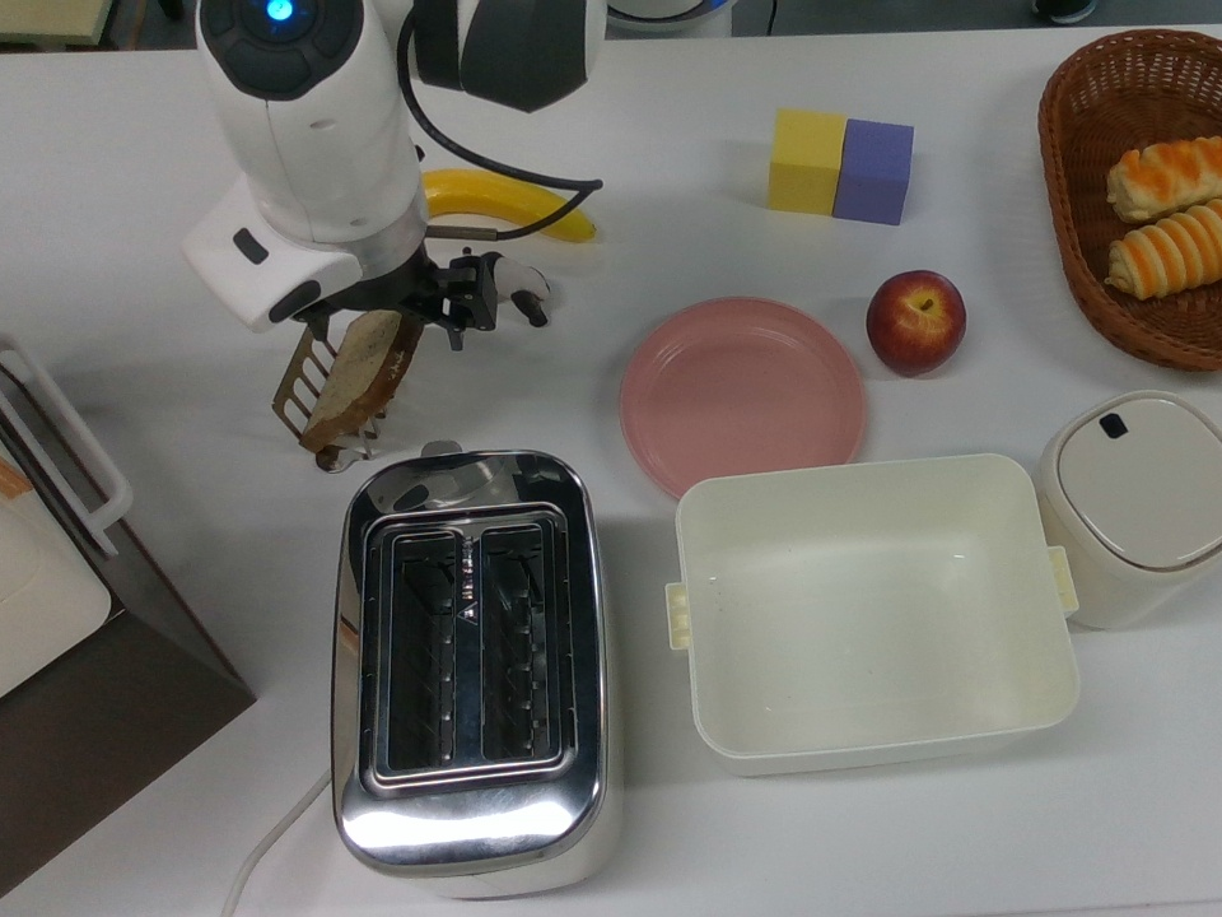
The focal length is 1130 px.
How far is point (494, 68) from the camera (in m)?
0.571
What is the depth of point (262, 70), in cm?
48.4
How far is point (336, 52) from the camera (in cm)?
48.9
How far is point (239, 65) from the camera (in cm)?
48.4
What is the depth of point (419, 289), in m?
0.722
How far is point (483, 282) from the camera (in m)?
0.740
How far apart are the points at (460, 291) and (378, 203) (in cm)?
15.3
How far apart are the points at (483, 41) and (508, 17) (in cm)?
1.8
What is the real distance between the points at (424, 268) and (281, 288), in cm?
11.5
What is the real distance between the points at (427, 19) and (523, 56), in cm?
4.9
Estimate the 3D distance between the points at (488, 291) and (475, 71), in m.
0.204
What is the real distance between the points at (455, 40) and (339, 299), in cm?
19.2
